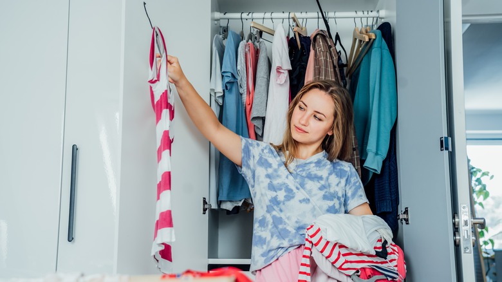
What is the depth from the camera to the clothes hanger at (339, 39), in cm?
242.0
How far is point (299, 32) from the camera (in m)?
2.322
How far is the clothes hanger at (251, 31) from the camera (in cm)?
239.5
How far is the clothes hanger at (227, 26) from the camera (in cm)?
256.6
